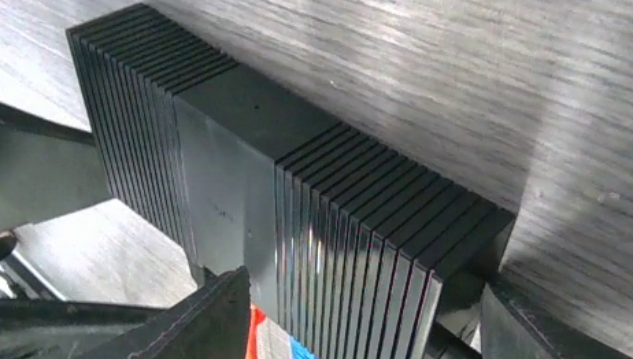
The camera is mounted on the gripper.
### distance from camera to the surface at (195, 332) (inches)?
4.2 inches

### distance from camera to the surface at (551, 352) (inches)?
3.5 inches

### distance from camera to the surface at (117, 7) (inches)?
8.5 inches

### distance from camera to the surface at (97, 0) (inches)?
8.8 inches

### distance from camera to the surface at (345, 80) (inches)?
5.9 inches

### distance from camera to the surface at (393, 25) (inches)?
5.2 inches

